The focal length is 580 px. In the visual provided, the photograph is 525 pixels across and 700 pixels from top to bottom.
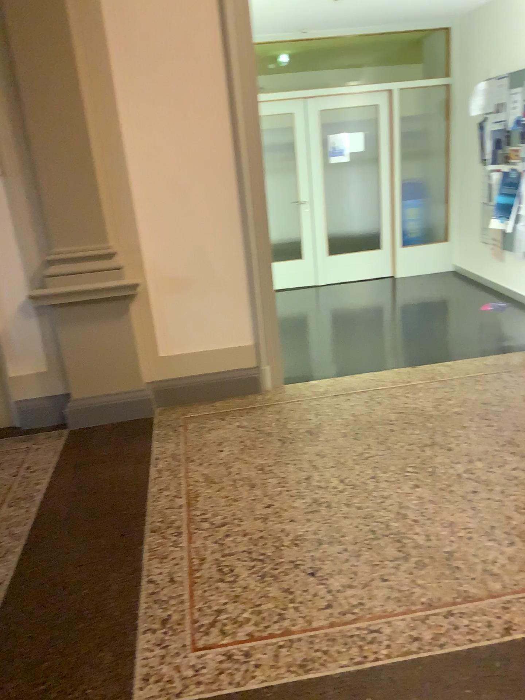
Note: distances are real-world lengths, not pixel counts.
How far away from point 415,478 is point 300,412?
1.00 meters

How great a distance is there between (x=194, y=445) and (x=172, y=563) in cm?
102

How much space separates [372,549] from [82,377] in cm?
221

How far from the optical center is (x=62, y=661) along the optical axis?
192cm

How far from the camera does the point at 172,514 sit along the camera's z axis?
268 cm

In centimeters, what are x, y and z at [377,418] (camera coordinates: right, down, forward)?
(69, 45, 344)

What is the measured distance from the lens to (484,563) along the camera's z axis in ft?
7.17

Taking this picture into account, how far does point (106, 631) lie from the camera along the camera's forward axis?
2021 mm

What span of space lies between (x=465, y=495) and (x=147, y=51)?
2915mm

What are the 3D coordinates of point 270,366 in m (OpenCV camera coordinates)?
(0.07, 0.17, 4.00)

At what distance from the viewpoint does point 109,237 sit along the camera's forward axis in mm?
3582

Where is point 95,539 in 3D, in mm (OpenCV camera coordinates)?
(-730, 866, 2555)

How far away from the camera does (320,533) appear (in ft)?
8.05

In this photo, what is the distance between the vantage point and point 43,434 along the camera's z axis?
3670 mm

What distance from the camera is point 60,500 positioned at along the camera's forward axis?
289cm

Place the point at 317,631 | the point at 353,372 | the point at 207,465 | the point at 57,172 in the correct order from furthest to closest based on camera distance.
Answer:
the point at 353,372
the point at 57,172
the point at 207,465
the point at 317,631

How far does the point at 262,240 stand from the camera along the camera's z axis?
3.80 meters

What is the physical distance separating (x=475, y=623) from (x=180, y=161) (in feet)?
9.37

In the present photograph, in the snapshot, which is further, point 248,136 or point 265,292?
point 265,292

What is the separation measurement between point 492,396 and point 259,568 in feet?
6.52

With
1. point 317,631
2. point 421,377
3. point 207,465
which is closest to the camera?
point 317,631

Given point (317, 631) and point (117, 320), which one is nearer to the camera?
point (317, 631)
